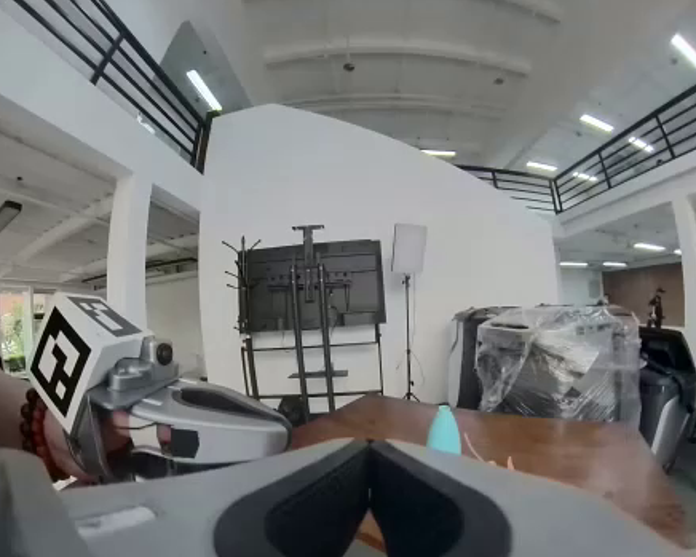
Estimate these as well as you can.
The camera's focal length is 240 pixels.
nearer the camera? the surface at 540,246 or the bottle at 444,430
the bottle at 444,430
nearer the camera? the surface at 479,388 or the surface at 182,334
the surface at 479,388
nearer the camera? the surface at 468,297 or the surface at 383,141
the surface at 468,297
Depth to the surface at 521,208, please. I need it in metres. Round it.
roughly 2.2 metres
Range to the surface at 471,246? I need it in metres. Round it.
roughly 2.1 metres
Report the point-to-point distance between the bottle at 444,430 and the surface at 182,334. I need it in metres. Round it.
roughly 4.3 metres
Measure the straight-line distance from the surface at 468,297 to the surface at 479,388. I need it in metres. Round it.
roughly 1.2 metres
Distance from the surface at 540,246 to the surface at 521,208? I need it in metres. Round it.
roughly 0.5 metres
